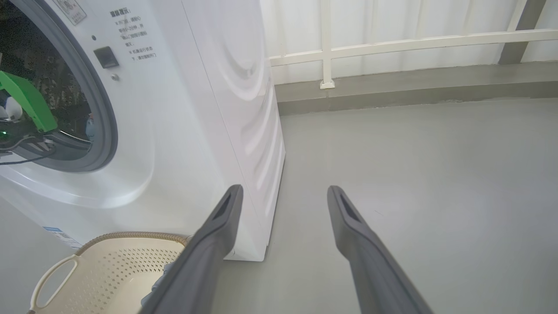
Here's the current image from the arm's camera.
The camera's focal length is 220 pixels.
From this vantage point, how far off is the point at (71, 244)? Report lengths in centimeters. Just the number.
57.7
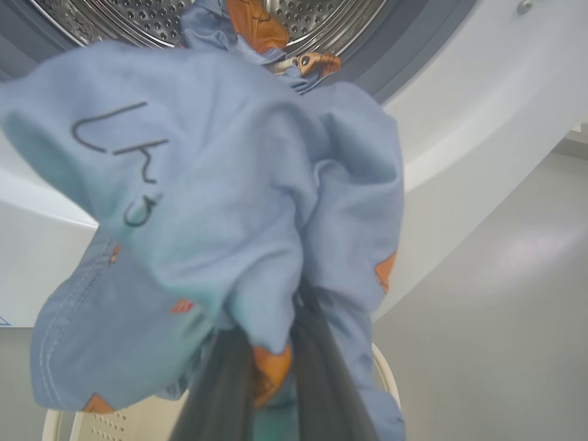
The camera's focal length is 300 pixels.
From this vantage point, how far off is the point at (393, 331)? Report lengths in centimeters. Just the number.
51.5
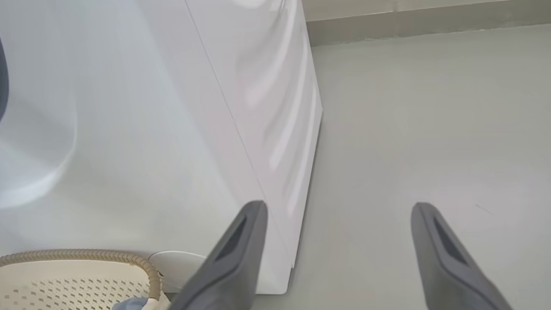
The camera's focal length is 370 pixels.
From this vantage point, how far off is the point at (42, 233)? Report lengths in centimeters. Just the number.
46.2
